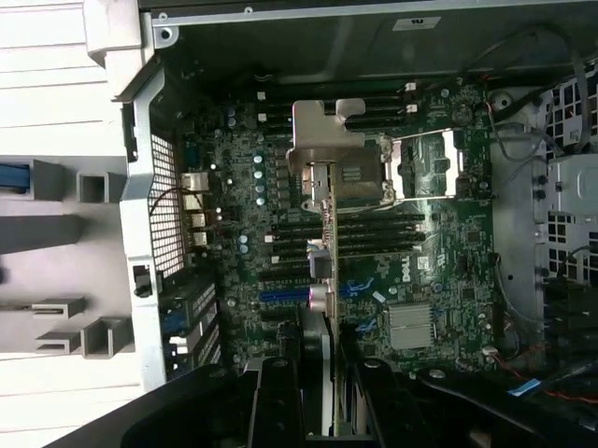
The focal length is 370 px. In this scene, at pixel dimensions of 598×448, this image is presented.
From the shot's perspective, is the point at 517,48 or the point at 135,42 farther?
the point at 517,48

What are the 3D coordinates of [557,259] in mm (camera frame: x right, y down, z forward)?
(265, 32, 372)

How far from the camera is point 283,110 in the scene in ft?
1.17

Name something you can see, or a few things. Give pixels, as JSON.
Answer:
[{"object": "gpu", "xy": [330, 251]}]

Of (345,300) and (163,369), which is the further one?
(345,300)

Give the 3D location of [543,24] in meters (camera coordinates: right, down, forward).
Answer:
(0.177, -0.148, 0.263)

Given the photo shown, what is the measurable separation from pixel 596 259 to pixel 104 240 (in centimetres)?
47.2

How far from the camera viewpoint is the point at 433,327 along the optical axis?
0.37 meters

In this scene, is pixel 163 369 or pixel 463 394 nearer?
pixel 463 394

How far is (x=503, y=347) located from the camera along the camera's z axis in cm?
38.2

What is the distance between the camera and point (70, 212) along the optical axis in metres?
0.38

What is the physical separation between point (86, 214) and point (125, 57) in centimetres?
22.0

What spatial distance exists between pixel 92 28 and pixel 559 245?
43.6cm

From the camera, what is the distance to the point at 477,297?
37.7cm

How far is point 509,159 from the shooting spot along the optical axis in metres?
0.35

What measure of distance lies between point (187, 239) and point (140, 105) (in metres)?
0.14

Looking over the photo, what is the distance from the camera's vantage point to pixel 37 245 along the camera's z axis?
12.45 inches

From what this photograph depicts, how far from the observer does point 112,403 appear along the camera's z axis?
15.43 inches
